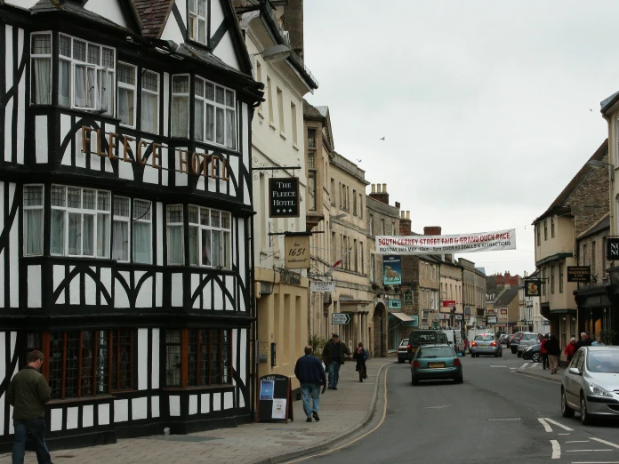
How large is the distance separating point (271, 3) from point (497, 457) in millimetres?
19385

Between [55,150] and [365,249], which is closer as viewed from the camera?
[55,150]

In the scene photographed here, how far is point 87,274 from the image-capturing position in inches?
732

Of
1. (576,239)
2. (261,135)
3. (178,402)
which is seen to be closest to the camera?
(178,402)

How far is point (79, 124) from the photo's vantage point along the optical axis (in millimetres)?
18311

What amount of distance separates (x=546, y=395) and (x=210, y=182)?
14.4 meters

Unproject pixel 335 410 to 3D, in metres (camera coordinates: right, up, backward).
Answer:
(0.70, -4.76, -26.33)

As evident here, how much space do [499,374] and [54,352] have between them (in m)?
29.7

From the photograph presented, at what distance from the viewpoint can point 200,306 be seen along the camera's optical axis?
21.6 metres

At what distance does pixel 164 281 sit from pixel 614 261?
25.5m

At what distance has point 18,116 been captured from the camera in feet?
57.7

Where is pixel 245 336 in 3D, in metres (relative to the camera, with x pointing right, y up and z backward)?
(-1.51, -2.47, -23.33)

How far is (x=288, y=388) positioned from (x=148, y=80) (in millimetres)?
7716

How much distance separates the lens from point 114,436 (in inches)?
744

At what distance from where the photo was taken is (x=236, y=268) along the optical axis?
23050 mm

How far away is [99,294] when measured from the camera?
62.1 feet

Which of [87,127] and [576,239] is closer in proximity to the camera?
[87,127]

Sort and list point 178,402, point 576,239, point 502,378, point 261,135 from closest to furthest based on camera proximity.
point 178,402 < point 261,135 < point 502,378 < point 576,239

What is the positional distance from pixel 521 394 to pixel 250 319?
11.9 metres

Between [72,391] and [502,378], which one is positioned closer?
[72,391]

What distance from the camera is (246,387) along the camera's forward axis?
76.3 ft

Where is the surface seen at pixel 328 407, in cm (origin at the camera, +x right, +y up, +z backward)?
(53, -487, -2733)

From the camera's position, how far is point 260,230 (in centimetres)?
2746
